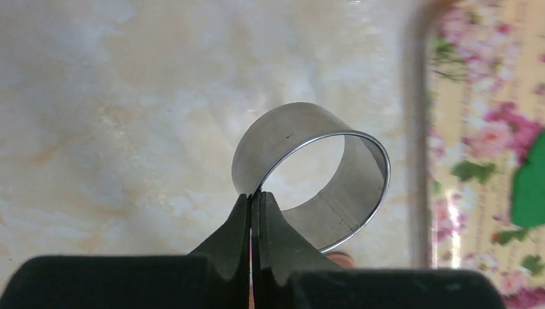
Input: Checking: how far is the spot at 303,207 from my camera right now?
Options: 9 cm | 19 cm | 13 cm
Output: 19 cm
Input: Which is further off, the spot at 164,114 or the spot at 488,203?
Options: the spot at 488,203 | the spot at 164,114
Output: the spot at 488,203
Input: What's the depth of the spot at 264,271 in this frame?
Options: 5 cm | 11 cm | 7 cm
Output: 7 cm
Input: Let me know whether the spot at 142,161 is farther from the camera than 16 cm.
Options: Yes | No
Output: Yes
Input: Let me know the depth of the spot at 81,198.
Options: 22 cm | 32 cm
Output: 22 cm
Input: What's the as-the-crow-flies distance from the spot at 81,198 to the spot at 264,271?
Options: 19 cm | 8 cm | 13 cm | 30 cm
Output: 19 cm
Input: What distance separates the spot at 1,223 from the camera?
Options: 22 cm | 91 cm | 44 cm
Output: 22 cm
Input: Please compute the straight-line distance between the spot at 488,203 and the spot at 1,223.
Options: 36 cm | 67 cm | 230 cm | 124 cm
Output: 36 cm
